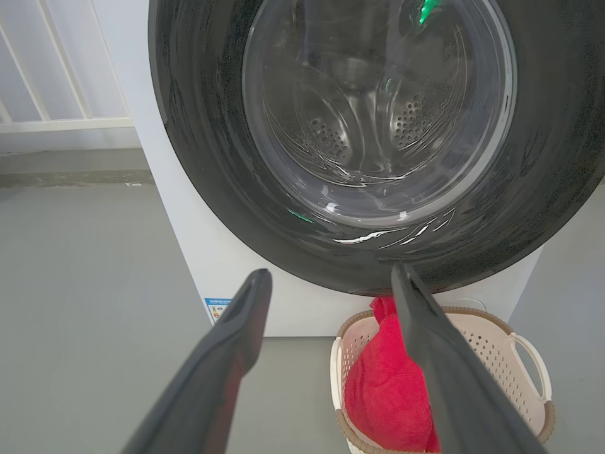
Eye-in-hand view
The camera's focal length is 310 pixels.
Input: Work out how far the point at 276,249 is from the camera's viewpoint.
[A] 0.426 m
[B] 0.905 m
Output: A
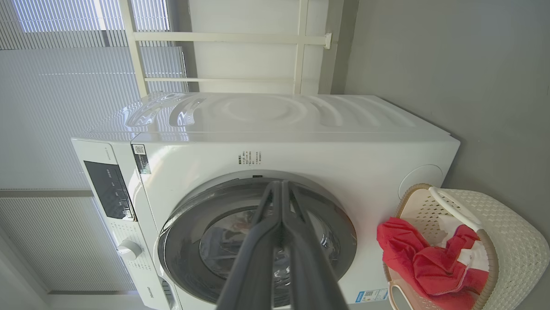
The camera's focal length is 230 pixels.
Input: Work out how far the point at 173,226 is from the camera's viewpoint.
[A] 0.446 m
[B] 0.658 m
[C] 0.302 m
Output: A
